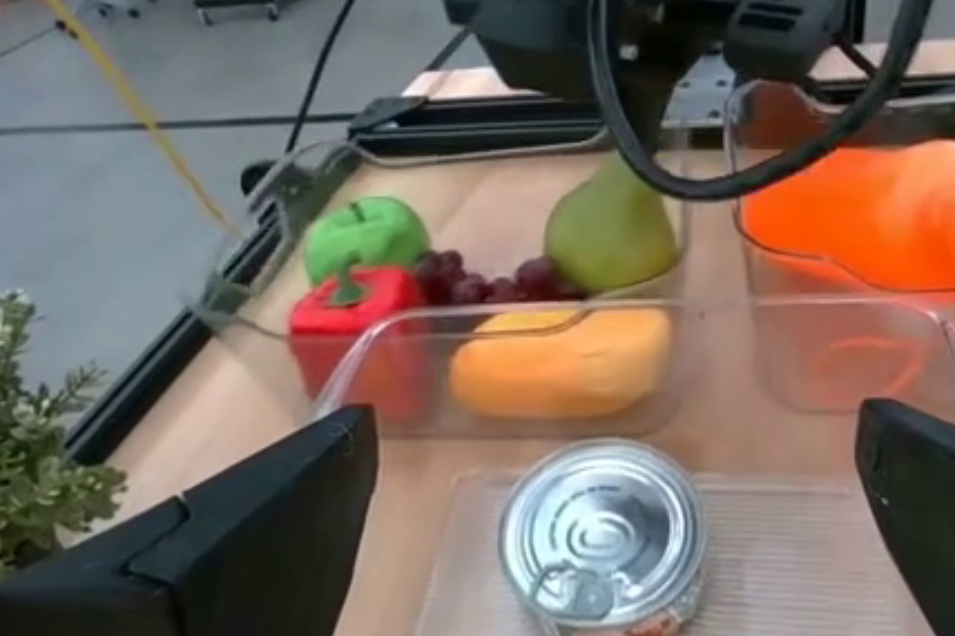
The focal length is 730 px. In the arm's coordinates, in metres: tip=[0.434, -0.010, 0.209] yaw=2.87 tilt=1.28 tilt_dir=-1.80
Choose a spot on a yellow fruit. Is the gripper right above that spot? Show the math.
Yellow fruit: at (556, 358)
Spot straight below the gripper: below the picture
Offset right in the picture ≈ -0.032 m
Offset up in the picture ≈ 0.192 m
Picture right, in the arm's axes = (cos(yaw), sin(yaw)) = (cos(2.87), sin(2.87)) = (-0.963, 0.268)
Picture up, in the arm's axes = (-sin(yaw), cos(yaw)) = (-0.268, -0.963)
Move = offset right × picture right + offset up × picture up = -0.032 × (-0.963, 0.268) + 0.192 × (-0.268, -0.963) = (-0.021, -0.193) m
Goal = tip + move = (0.434, -0.010) + (-0.021, -0.193) = (0.413, -0.203) m
Distance to move = √((-0.021)² + (-0.193)²) = 0.194 m
Lined up (within 0.02 m)? 0.194 ≥ 0.02, so no
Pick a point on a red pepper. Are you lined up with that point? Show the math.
Red pepper: at (342, 315)
Spot straight below the gripper: below the picture
Offset right in the picture ≈ -0.139 m
Offset up in the picture ≈ 0.216 m
Picture right, in the arm's axes = (cos(yaw), sin(yaw)) = (cos(2.87), sin(2.87)) = (-0.963, 0.268)
Picture up, in the arm's axes = (-sin(yaw), cos(yaw)) = (-0.268, -0.963)
Move = offset right × picture right + offset up × picture up = -0.139 × (-0.963, 0.268) + 0.216 × (-0.268, -0.963) = (0.076, -0.245) m
Goal = tip + move = (0.434, -0.010) + (0.076, -0.245) = (0.510, -0.255) m
Distance to move = √(0.076² + (-0.245)²) = 0.257 m
Lined up (within 0.02 m)? 0.257 ≥ 0.02, so no
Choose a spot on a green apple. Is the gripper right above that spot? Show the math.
Green apple: at (367, 237)
Spot straight below the gripper: below the picture
Offset right in the picture ≈ -0.137 m
Offset up in the picture ≈ 0.280 m
Picture right, in the arm's axes = (cos(yaw), sin(yaw)) = (cos(2.87), sin(2.87)) = (-0.963, 0.268)
Picture up, in the arm's axes = (-sin(yaw), cos(yaw)) = (-0.268, -0.963)
Move = offset right × picture right + offset up × picture up = -0.137 × (-0.963, 0.268) + 0.280 × (-0.268, -0.963) = (0.057, -0.306) m
Goal = tip + move = (0.434, -0.010) + (0.057, -0.306) = (0.491, -0.316) m
Distance to move = √(0.057² + (-0.306)²) = 0.311 m
Lined up (within 0.02 m)? 0.311 ≥ 0.02, so no
